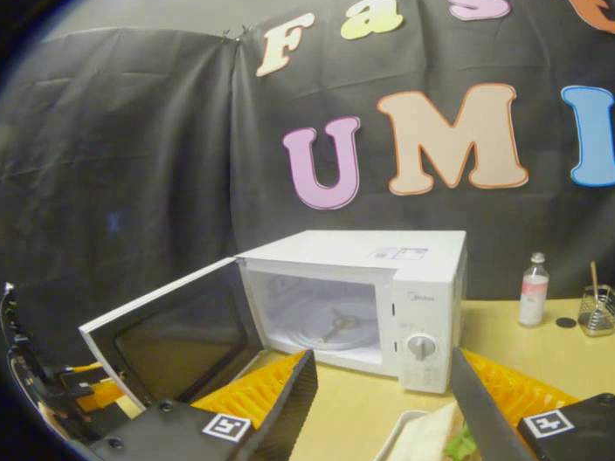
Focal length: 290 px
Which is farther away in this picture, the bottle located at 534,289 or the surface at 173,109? The surface at 173,109.
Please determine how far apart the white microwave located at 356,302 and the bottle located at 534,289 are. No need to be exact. 431 mm.
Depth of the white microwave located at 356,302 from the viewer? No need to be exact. 683 mm.
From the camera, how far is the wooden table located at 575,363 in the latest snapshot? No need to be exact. 272 mm.
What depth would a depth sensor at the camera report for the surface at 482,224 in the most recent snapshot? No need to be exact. 595 mm.
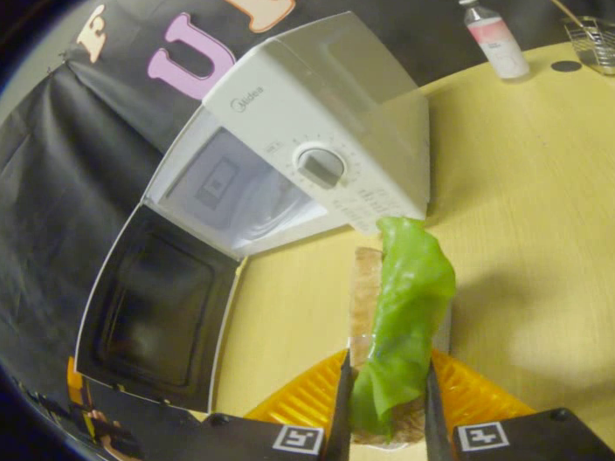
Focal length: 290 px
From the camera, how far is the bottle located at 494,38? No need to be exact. 241 mm.
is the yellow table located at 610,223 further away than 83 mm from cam Yes.
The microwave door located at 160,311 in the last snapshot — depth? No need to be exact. 412 mm.
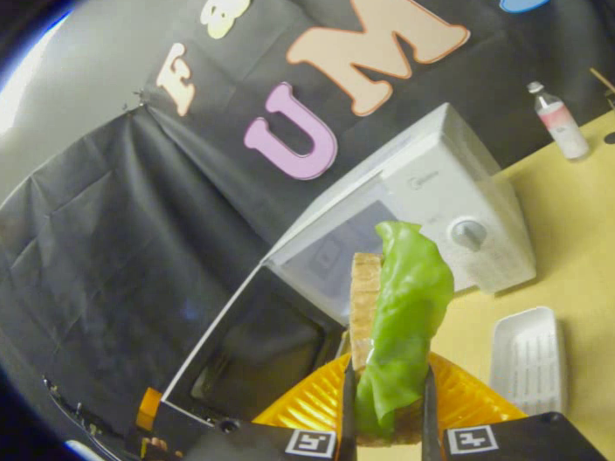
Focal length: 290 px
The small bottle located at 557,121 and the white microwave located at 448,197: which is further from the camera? The small bottle.
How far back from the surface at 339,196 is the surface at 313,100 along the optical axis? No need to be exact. 287 mm.
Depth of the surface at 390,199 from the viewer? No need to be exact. 322 mm.
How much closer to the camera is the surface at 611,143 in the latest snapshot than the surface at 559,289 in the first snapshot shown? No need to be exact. 231 mm.
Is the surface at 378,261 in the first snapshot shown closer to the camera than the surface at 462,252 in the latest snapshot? No.
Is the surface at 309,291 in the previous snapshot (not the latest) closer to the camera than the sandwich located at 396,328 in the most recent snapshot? No.
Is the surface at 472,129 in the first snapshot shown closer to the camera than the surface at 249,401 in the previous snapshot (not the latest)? No.
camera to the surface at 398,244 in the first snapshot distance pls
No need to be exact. 502 mm.
